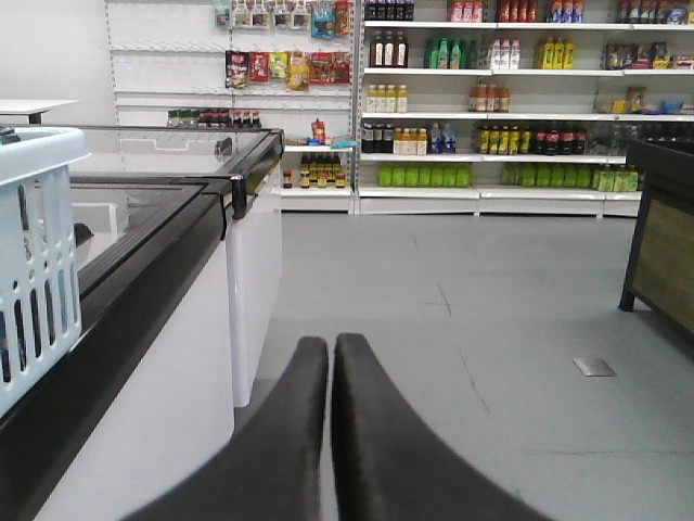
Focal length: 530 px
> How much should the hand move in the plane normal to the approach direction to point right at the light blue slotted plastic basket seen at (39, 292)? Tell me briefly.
Move 17.7 centimetres left and 8.1 centimetres down.
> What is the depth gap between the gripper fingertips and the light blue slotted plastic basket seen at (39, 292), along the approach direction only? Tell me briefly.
It's 19.7 centimetres.
